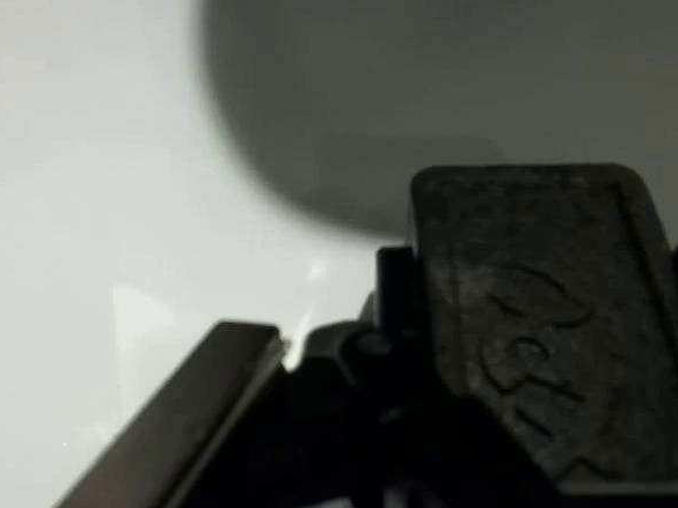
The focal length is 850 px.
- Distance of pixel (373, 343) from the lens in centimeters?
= 12.3
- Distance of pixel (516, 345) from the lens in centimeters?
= 12.7
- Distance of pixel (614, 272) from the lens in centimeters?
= 13.5
